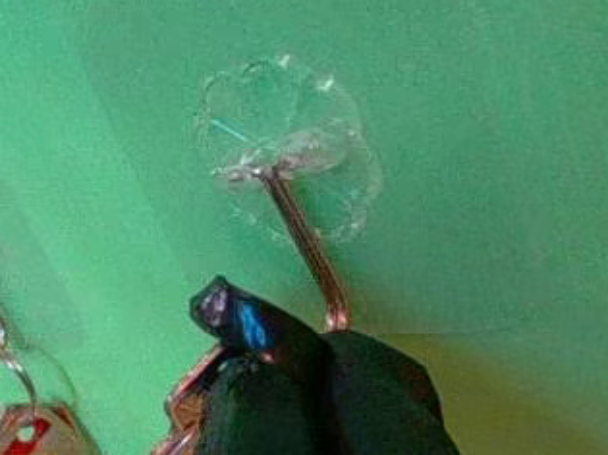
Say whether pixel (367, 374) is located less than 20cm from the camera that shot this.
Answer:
yep
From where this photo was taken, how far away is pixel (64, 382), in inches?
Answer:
6.1in
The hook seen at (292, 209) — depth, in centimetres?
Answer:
9.9cm
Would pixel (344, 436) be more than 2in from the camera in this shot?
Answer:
yep
